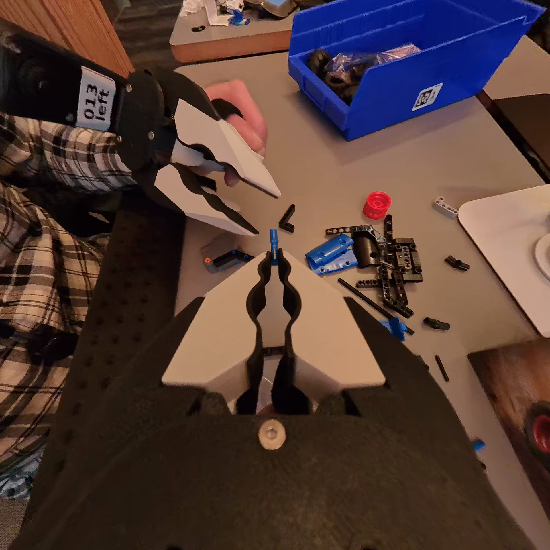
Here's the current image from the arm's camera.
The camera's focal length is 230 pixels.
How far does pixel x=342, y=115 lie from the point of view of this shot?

The depth is 33.9 centimeters.

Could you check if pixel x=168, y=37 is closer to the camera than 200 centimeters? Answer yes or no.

no

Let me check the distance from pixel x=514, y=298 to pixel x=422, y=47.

Looks like 53.0 centimeters.

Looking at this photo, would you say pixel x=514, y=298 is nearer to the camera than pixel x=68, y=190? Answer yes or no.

yes

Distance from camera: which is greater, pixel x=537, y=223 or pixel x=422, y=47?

The farther one is pixel x=422, y=47.

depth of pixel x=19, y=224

Close to 25.9 centimeters.

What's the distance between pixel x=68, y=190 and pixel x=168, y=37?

Close to 330.9 centimeters.

